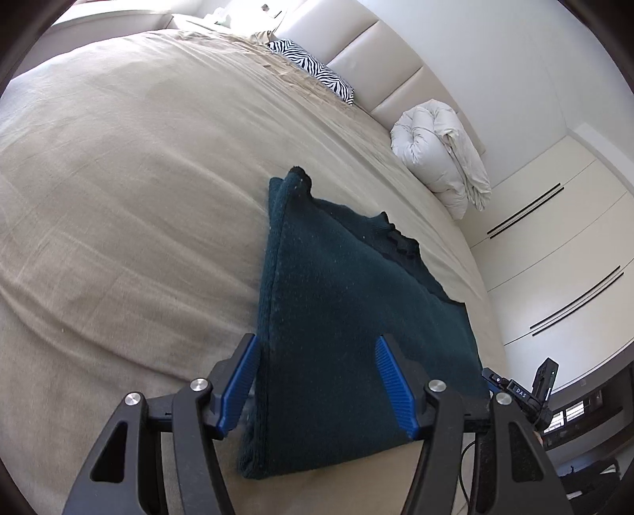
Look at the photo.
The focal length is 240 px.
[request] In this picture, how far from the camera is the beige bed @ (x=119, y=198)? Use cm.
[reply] Roughly 10.9cm.
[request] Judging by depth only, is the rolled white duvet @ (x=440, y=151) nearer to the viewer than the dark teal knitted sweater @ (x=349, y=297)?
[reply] Nope.
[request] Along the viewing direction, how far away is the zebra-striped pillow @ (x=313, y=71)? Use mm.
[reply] 991mm.
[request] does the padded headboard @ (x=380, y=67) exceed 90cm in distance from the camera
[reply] Yep.
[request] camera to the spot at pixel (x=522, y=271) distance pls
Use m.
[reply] The camera is 1.427m from the spot at pixel (x=522, y=271).
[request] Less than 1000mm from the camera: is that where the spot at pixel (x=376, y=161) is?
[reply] Yep.
